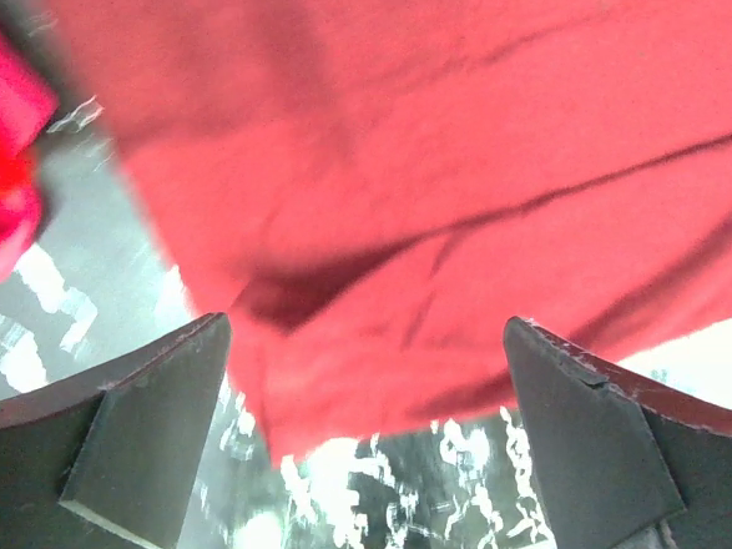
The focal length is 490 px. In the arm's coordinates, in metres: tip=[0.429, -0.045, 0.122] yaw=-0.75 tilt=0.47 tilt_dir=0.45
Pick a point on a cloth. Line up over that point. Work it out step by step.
Cloth: pixel (385, 159)
Spot straight below the gripper: (330, 213)
Error right in the picture ≈ 0.027 m
Error up in the picture ≈ 0.027 m
Picture right, in the arm's axes = (cos(yaw), sin(yaw)) = (cos(-0.75), sin(-0.75)) = (0.732, -0.682)
Picture up, in the arm's axes = (-sin(yaw), cos(yaw)) = (0.682, 0.732)
Move = error right * picture right + error up * picture up = 0.027 * (0.732, -0.682) + 0.027 * (0.682, 0.732) = (0.038, 0.001) m
Goal = tip + move = (0.429, -0.045) + (0.038, 0.001) = (0.467, -0.044) m
Length of the move = sqrt(0.038^2 + 0.001^2) = 0.038 m
Lined up before the move (within 0.02 m)? 0.038 >= 0.02, so no
